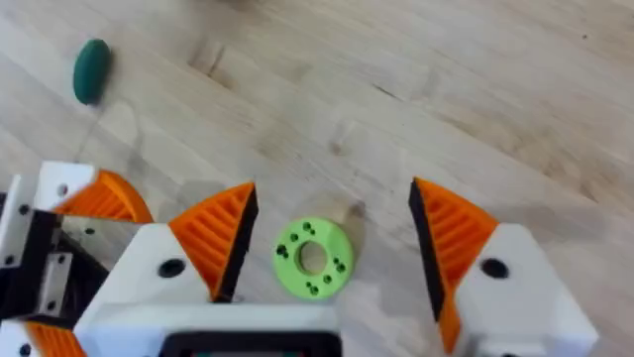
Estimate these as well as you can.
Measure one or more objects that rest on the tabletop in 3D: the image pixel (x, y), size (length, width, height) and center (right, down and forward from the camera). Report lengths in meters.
green plastic ring: [339, 268]; [0.085, 0.085, 0.021]; [-0.002, 0.086, 0.400] m

